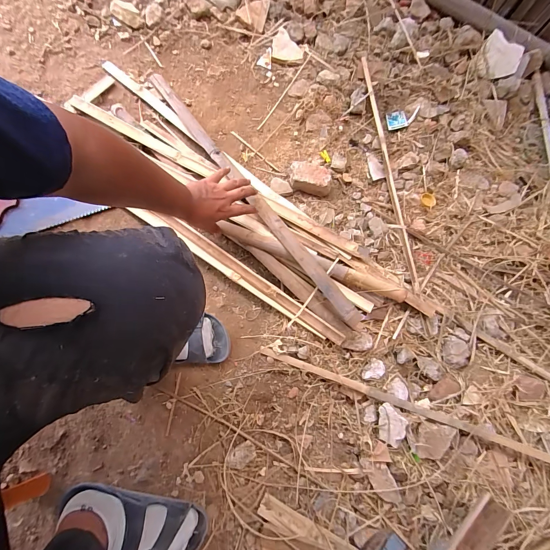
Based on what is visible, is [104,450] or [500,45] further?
[500,45]

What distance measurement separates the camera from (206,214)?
58.5cm

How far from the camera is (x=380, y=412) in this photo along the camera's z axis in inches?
24.39

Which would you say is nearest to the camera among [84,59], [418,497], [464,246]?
[418,497]

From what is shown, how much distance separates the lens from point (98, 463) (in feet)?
2.003

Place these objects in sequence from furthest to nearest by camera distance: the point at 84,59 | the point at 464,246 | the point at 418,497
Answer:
the point at 84,59 > the point at 464,246 > the point at 418,497

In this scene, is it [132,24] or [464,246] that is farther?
[132,24]

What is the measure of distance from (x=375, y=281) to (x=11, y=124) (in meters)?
0.605

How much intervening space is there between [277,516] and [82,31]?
1.329m

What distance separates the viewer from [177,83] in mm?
841

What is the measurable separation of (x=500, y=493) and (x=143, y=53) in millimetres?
1374

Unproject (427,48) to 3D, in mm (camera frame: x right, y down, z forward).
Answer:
(454, -677, 895)

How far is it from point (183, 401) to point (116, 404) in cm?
14.1

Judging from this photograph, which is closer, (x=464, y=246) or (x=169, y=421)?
(x=169, y=421)

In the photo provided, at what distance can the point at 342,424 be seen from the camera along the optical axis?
25.49 inches

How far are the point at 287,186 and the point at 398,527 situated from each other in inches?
30.43

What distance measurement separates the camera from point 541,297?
71.3cm

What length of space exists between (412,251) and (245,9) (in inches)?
33.10

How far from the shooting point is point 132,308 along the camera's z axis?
0.834 ft

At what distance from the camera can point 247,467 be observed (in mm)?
618

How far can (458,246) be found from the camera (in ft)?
2.444

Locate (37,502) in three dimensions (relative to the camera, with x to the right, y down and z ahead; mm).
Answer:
(-472, 450, 594)

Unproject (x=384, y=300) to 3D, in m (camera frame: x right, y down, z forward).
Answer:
(0.247, 0.057, 0.676)
